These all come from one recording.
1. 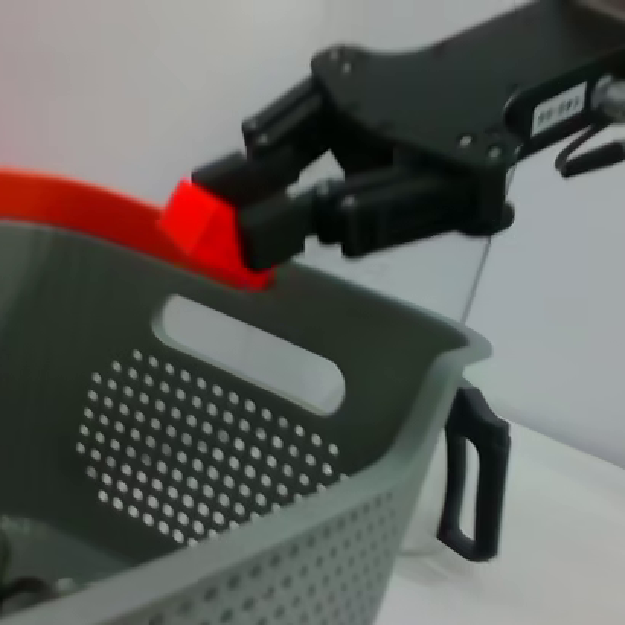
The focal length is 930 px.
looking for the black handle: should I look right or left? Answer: right
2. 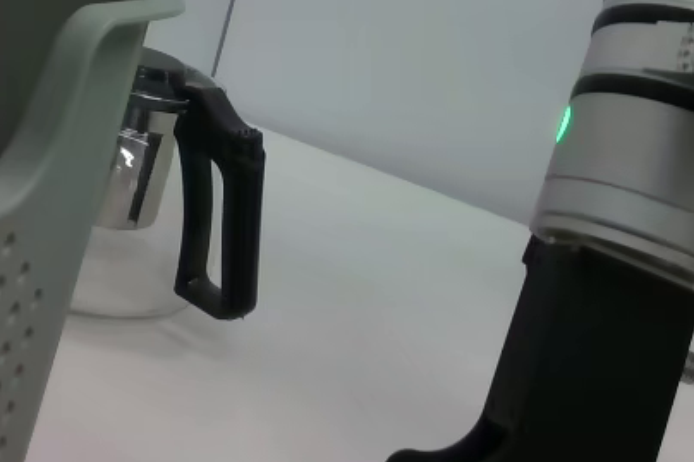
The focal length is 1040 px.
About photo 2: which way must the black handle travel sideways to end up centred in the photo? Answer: right
